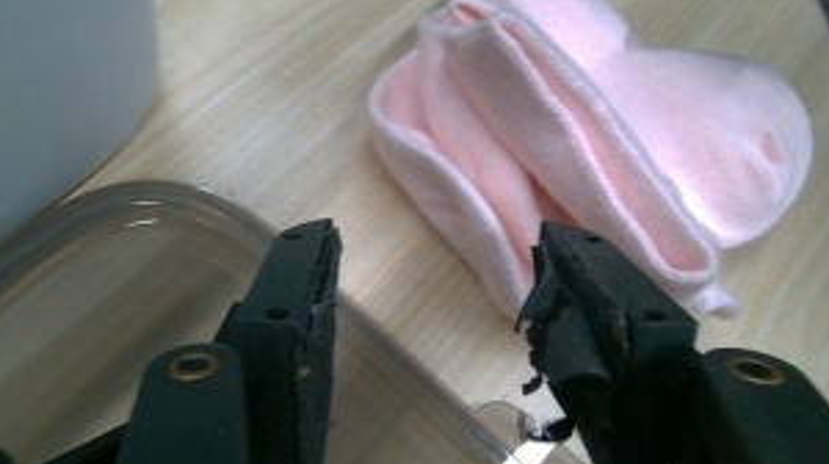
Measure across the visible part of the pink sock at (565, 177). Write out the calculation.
True span ≈ 7.3 cm
Endpoints: (495, 300), (640, 49)
Span in pixels = √((640 − 495)² + (300 − 49)²) = 290 px
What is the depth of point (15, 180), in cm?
11.3
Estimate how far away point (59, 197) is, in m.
0.132
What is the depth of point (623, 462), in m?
0.071
